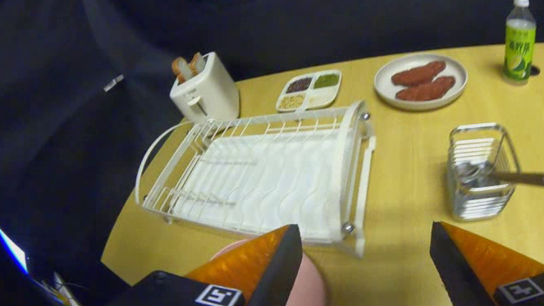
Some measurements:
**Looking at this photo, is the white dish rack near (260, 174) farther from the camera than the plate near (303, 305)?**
yep

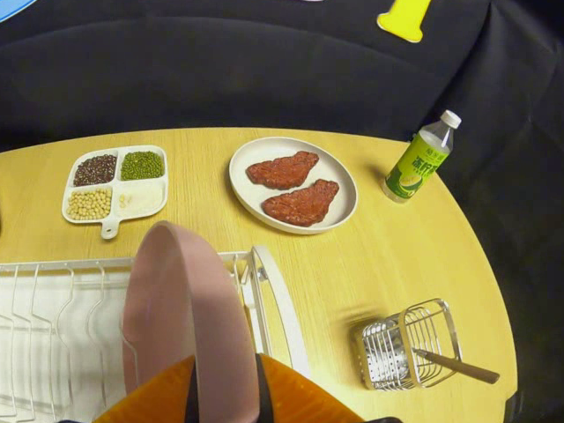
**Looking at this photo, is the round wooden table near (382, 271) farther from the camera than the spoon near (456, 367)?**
yep

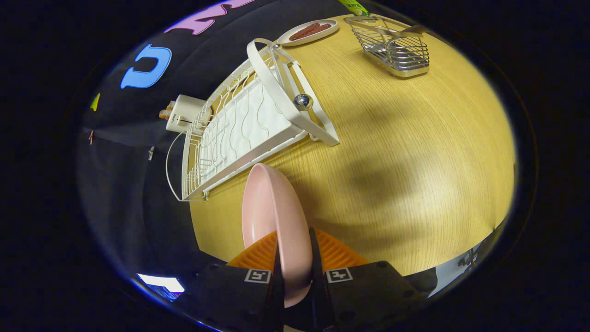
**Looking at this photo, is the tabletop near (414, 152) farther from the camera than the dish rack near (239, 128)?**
nope

